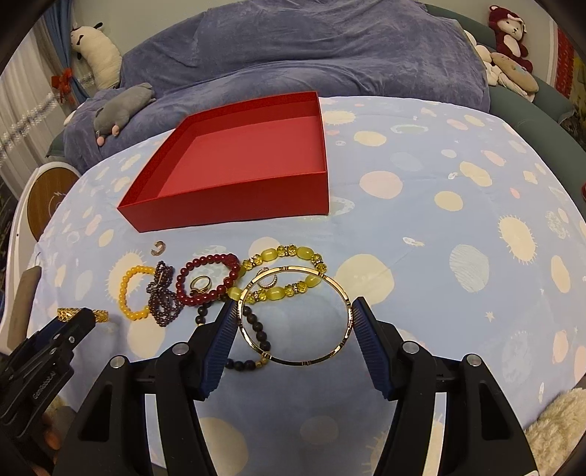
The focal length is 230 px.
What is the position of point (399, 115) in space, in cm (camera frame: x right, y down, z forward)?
(19.0, -22.2, 33.9)

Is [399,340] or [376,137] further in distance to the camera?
[376,137]

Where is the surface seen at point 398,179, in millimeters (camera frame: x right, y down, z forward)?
(119, -67, 235)

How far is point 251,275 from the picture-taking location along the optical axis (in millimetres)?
191

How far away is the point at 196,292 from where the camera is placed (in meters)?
0.177

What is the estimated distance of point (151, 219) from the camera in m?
0.228

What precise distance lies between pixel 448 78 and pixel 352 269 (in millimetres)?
1102

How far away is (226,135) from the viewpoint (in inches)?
14.30

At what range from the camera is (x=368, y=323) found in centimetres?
8.7

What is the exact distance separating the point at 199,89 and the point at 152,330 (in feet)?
3.741

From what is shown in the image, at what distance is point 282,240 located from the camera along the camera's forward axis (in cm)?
20.6

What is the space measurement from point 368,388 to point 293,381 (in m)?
0.051

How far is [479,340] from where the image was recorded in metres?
0.119

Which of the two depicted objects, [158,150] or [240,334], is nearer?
[240,334]

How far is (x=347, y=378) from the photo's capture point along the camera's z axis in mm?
129

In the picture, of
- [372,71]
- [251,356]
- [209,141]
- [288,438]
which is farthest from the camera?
[372,71]

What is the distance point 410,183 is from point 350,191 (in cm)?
7.2
